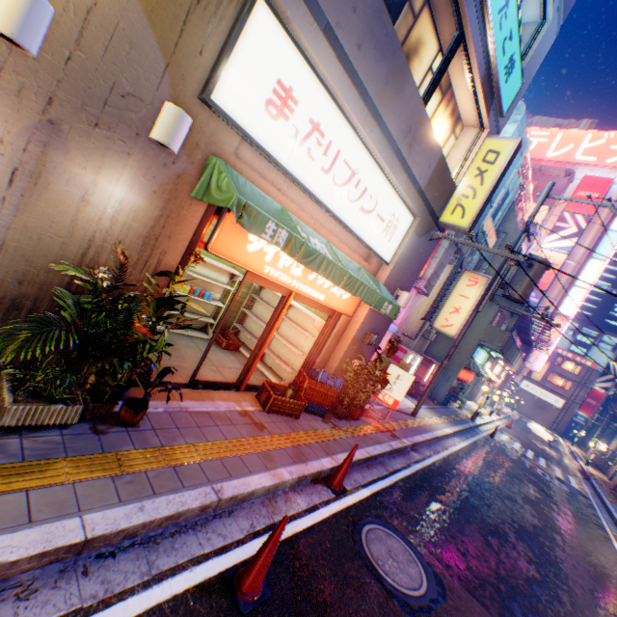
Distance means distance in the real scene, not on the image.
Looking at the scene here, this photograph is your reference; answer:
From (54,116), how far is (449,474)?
1091 centimetres

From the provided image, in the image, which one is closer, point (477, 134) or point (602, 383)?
point (477, 134)

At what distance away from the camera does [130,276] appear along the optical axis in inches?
157

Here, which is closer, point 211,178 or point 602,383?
point 211,178

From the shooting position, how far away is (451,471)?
9.09 metres

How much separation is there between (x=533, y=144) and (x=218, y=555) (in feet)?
167

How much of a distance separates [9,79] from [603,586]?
13406 mm

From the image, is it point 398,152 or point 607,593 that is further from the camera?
point 607,593

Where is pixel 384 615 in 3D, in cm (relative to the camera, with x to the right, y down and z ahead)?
(87, 354, 355)

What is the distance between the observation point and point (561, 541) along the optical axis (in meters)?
8.41

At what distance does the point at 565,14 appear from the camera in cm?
810

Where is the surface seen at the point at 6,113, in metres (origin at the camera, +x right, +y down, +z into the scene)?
(-2.68, -1.73, 2.73)

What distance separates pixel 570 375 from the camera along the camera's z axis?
50.4 metres

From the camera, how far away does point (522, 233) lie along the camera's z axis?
11.3m

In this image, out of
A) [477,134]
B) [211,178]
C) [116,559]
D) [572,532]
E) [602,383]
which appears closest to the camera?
[116,559]

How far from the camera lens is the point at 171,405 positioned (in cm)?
484

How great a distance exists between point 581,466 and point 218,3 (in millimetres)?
35620

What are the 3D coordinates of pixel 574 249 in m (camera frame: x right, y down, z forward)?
(28.92, -6.46, 33.59)

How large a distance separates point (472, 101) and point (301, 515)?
9.29 metres

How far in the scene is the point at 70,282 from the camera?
360 centimetres

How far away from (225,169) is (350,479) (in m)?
5.67

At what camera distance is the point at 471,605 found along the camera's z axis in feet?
14.5

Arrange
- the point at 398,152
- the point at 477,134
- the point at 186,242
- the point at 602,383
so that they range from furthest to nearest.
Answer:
the point at 602,383, the point at 477,134, the point at 398,152, the point at 186,242
